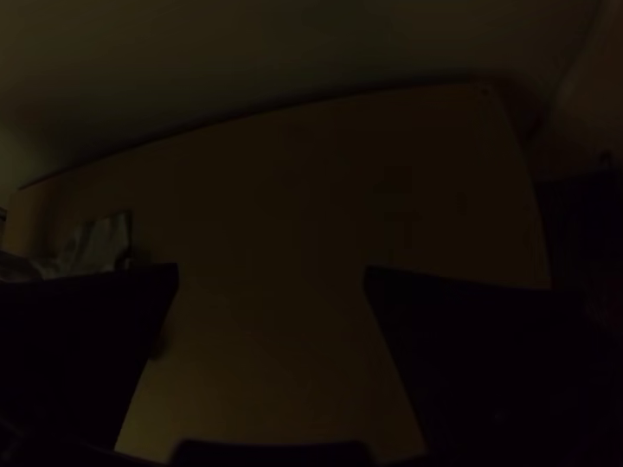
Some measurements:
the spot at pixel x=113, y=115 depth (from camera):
39.1 cm
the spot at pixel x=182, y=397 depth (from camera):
33.8 cm
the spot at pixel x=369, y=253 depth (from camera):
33.9 cm
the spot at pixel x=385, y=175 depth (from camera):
35.4 cm
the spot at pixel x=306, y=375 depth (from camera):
32.1 cm
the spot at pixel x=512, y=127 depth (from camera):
33.1 cm
